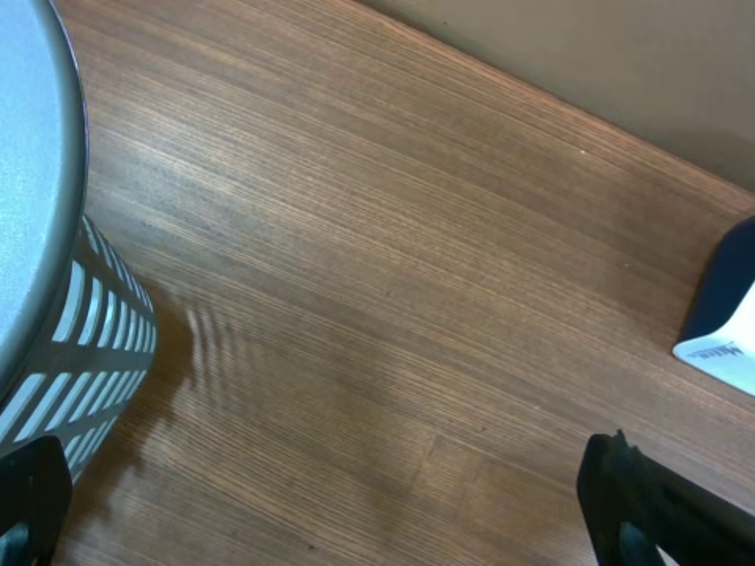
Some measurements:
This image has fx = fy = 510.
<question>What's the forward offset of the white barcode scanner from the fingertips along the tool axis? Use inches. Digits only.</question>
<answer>8.0</answer>
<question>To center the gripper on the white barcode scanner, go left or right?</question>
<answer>right</answer>
